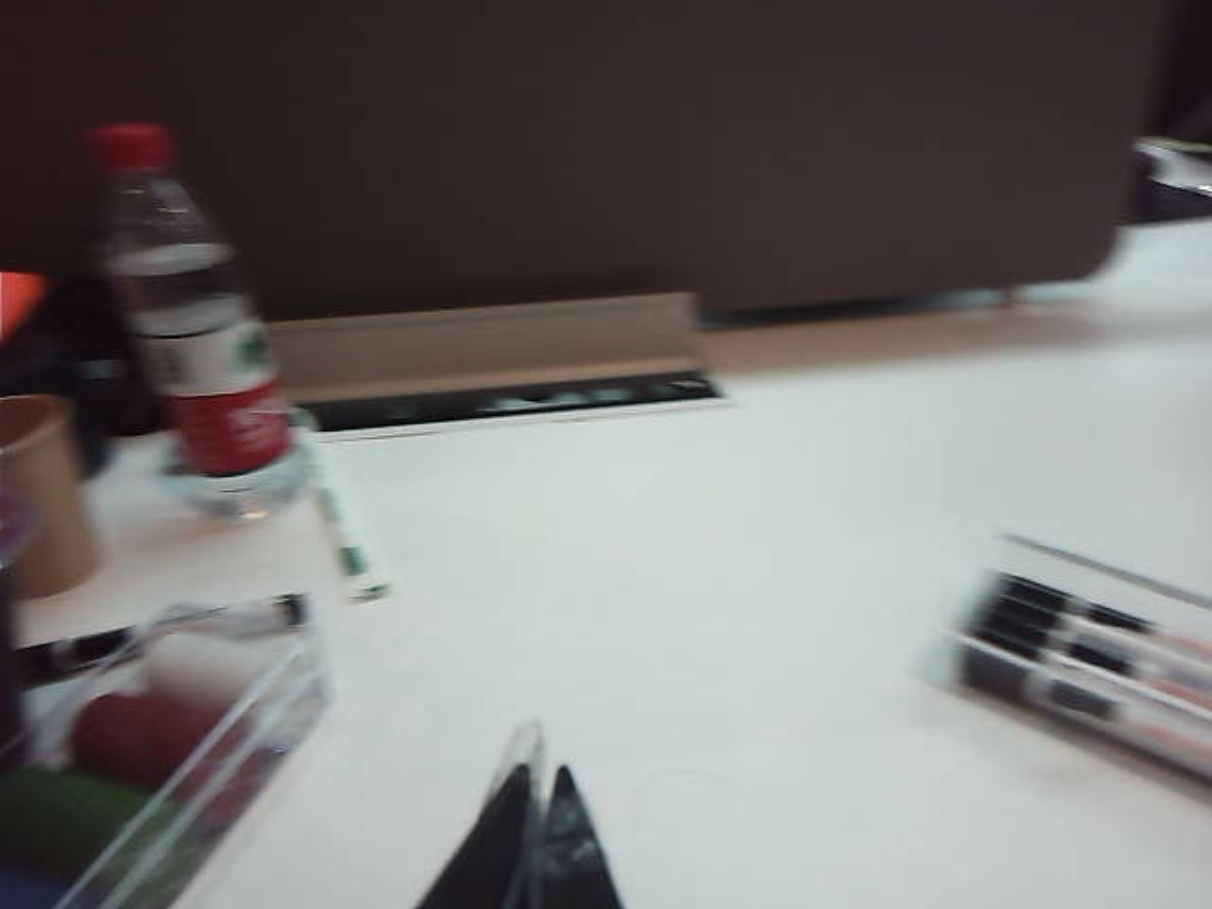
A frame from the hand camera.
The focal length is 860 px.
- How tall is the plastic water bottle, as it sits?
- About 22.1 cm.
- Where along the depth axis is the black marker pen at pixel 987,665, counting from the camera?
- About 38.1 cm.
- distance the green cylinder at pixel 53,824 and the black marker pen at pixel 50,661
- About 14.0 cm.
